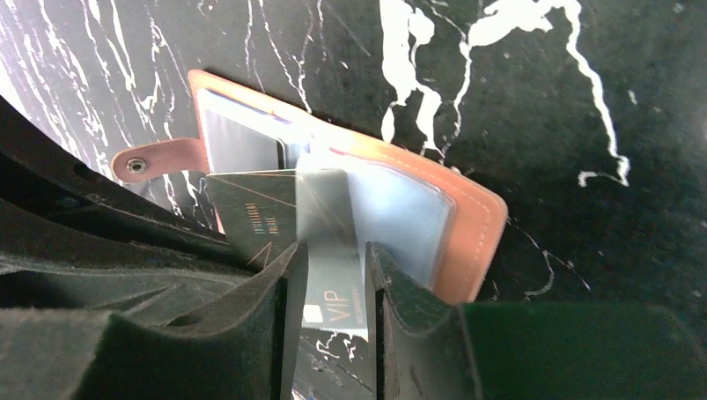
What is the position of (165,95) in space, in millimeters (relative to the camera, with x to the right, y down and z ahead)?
(-108, -60, 219)

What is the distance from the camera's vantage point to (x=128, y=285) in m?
0.135

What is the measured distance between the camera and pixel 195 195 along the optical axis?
0.253 m

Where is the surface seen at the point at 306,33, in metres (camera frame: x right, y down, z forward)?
(-0.016, -0.057, 0.131)

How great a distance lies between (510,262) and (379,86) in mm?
69

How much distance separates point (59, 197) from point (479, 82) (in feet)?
0.465

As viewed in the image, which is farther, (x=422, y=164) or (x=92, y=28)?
(x=92, y=28)

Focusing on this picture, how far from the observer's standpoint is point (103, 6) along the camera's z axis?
0.727ft

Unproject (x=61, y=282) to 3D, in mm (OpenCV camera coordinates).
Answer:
(-98, 27, 126)

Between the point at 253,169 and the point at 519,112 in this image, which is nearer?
the point at 519,112

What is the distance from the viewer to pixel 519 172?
0.340ft

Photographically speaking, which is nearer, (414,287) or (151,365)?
(151,365)

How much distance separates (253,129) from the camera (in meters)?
0.160

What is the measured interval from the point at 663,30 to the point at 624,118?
18 millimetres

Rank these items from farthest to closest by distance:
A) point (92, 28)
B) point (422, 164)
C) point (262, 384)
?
point (92, 28)
point (422, 164)
point (262, 384)

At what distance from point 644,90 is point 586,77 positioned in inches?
0.45

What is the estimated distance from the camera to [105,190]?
5.54 inches

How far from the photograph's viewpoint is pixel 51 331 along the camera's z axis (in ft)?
0.104

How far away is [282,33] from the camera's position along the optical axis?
0.139 m

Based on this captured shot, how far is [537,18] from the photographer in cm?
8.6

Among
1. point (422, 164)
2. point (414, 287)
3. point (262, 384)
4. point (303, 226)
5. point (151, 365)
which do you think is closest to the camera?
point (151, 365)

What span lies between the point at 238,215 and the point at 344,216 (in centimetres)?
4.3

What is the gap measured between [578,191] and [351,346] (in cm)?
14.7
